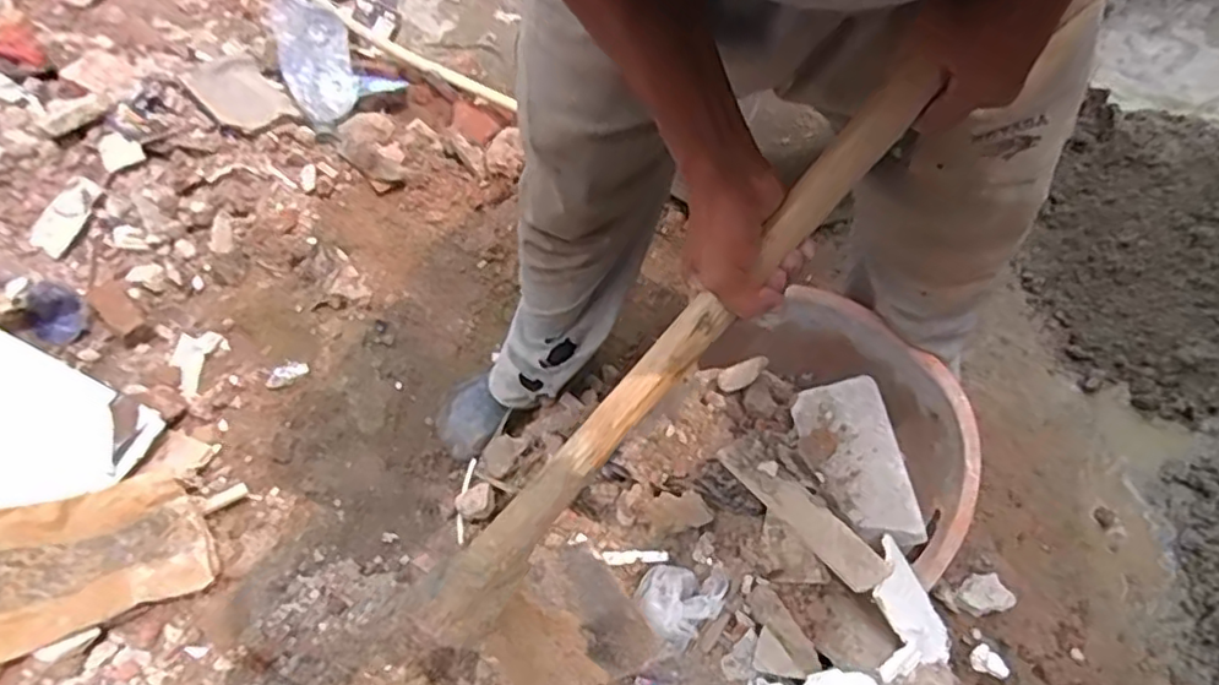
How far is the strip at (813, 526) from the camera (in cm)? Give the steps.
Endpoints: (729, 445), (880, 585)
Physical span ≈ 22.3 cm
Apparent span = √((880 − 729)² + (585 − 445)²) = 206 px
Focal length ≈ 730 px
Depth = focal length × physical span ÷ apparent span = 730 × 22.3 ÷ 206 = 79.0 cm
